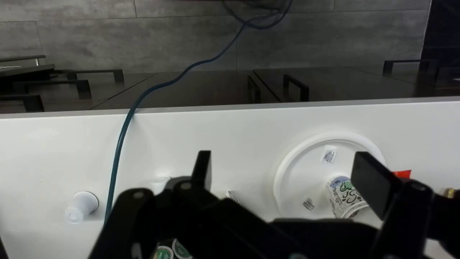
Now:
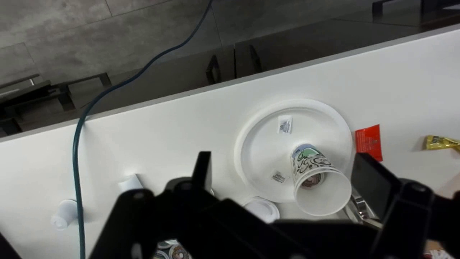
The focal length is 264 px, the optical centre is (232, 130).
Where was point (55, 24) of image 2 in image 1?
[75, 11]
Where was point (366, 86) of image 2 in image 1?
[408, 132]
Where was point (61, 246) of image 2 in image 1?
[58, 243]
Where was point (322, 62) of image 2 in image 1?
[376, 103]
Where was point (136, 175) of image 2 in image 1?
[169, 179]
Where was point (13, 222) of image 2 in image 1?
[12, 208]
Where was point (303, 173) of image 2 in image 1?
[353, 204]
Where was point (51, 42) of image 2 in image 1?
[66, 28]
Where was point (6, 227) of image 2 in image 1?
[2, 212]
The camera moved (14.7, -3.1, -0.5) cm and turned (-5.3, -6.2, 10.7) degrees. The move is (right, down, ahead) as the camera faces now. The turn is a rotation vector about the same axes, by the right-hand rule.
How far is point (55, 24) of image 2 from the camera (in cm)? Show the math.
Match in image 1: (75, 11)
Lens distortion: small
With the camera's turn undone = (75, 11) rotated by (5.3, 6.2, -10.7) degrees = (85, 17)
Shift in x = 85 − 55 = 30 px
Pixels from centre = 85 − 232 = -147 px
Depth = (focal length × move right − pixels from centre × move ahead) / shift = (264 × 14.7 − (-147) × (-0.5)) / 30 = (3880.8 − 73.5) / 30 = 3807.3 / 30 = 126.9 cm
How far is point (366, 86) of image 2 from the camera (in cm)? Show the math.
Match in image 1: (408, 132)
Lens distortion: small
With the camera's turn undone = (408, 132) rotated by (5.3, 6.2, -10.7) degrees = (449, 68)
Shift in x = 449 − 366 = 83 px
Pixels from centre = 449 − 232 = 217 px
Depth = (focal length × move right − pixels from centre × move ahead) / shift = (264 × 14.7 − 217 × (-0.5)) / 83 = (3880.8 − (-108.5)) / 83 = 3989.3 / 83 = 48.1 cm
